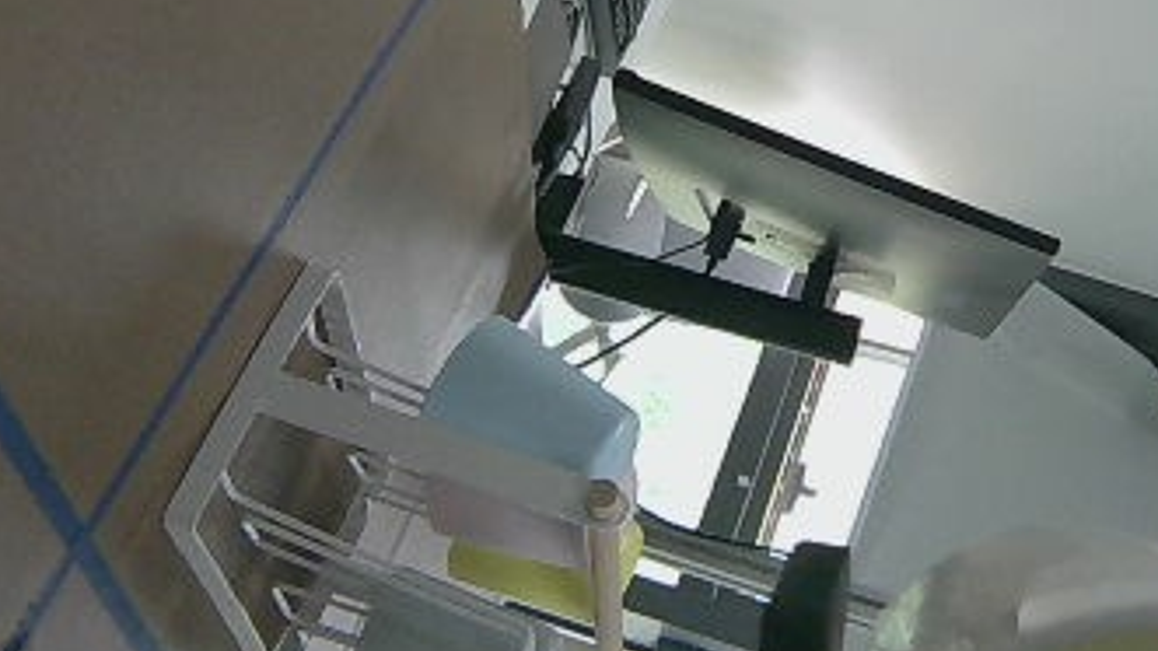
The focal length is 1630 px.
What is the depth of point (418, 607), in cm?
73.0
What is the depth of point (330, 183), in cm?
73.8
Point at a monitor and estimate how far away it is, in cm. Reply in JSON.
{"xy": [925, 250], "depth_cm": 116.9}
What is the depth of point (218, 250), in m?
0.64
